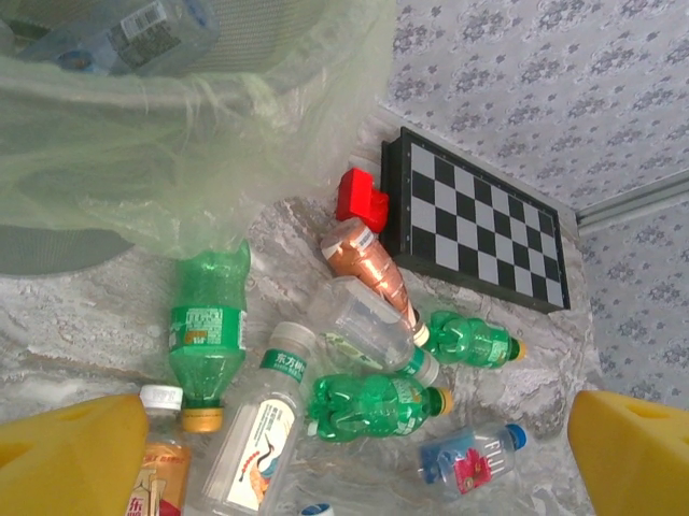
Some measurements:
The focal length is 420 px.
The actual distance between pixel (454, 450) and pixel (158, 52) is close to 44.4 cm.
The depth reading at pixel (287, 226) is 46.1 cm.
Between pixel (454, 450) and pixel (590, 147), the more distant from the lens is pixel (590, 147).
